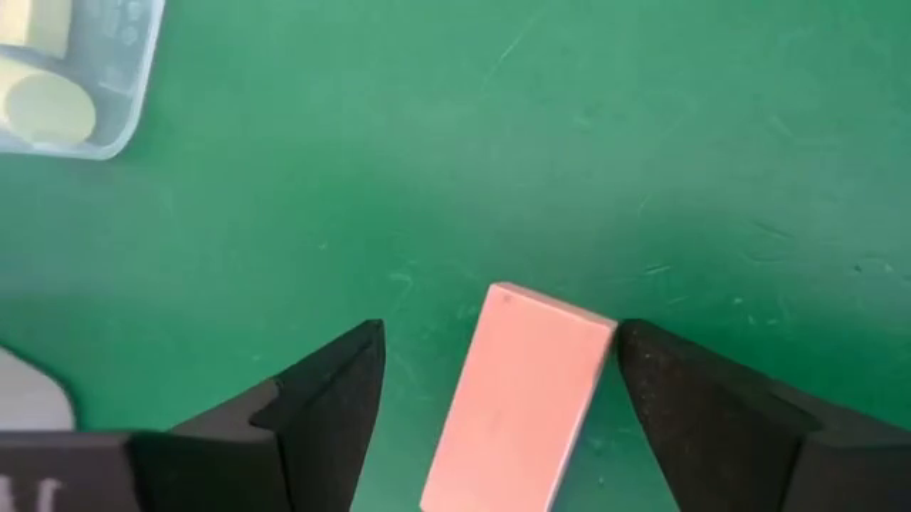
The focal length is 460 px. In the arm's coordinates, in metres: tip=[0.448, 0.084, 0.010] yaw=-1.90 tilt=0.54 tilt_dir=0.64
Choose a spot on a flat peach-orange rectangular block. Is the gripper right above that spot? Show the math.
Flat peach-orange rectangular block: at (520, 398)
Spot straight below the gripper: (502, 335)
Gap right in the picture: about 0.005 m
Gap up in the picture: about -0.014 m
Picture right, in the arm's axes = (cos(yaw), sin(yaw)) = (cos(-1.90), sin(-1.90)) = (-0.323, -0.946)
Picture up, in the arm's axes = (-sin(yaw), cos(yaw)) = (0.946, -0.323)
Move = gap right * picture right + gap up * picture up = 0.005 * (-0.323, -0.946) + (-0.014) * (0.946, -0.323) = (-0.015, 0.000) m
New position = tip + move = (0.448, 0.084) + (-0.015, 0.000) = (0.433, 0.084) m
Length of the move = sqrt((-0.015)^2 + 0.000^2) = 0.015 m
Lined up (within 0.02 m)? 0.015 < 0.02, so yes
